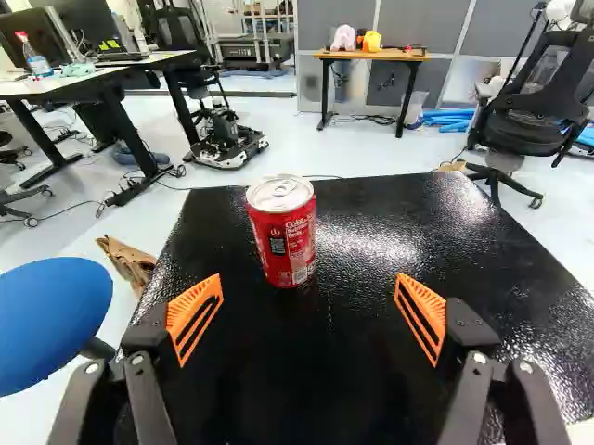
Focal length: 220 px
The move from the barcode located at (300, 275) to the red can located at (281, 201) in camera left/right, up/down and forward/back is 1 inch to the left, 3 inches up and 2 inches back.
Given the location of the red can located at (281, 201), the move that brings the white strip located at (469, 19) there in camera terms is 62 inches to the left, 80 inches down and 73 inches back.
